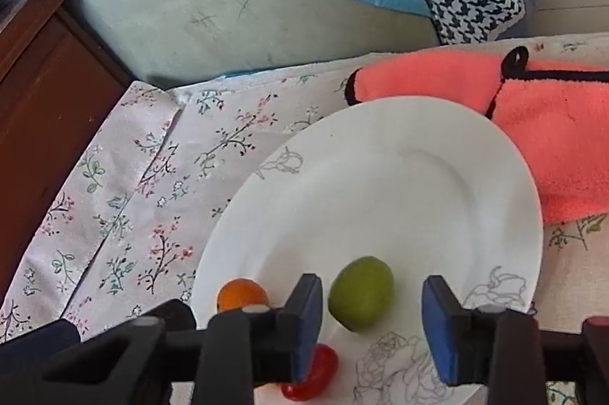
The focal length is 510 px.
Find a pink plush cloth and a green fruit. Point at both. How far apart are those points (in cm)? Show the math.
Pink plush cloth: pixel (600, 137), depth ≈ 21.3 cm
Green fruit: pixel (360, 295), depth ≈ 22.9 cm
Offset across the image ≈ 13.0 cm
Depth offset = 22.9 - 21.3 = 1.6 cm
Distance = sqrt(offset across the image^2 + depth offset^2) = sqrt(13.0^2 + 1.6^2) = 13.1 cm
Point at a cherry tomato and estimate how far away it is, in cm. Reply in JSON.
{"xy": [326, 363], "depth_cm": 22.2}
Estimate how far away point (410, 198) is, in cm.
27.1
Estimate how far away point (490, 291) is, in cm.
20.9
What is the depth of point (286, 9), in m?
0.38
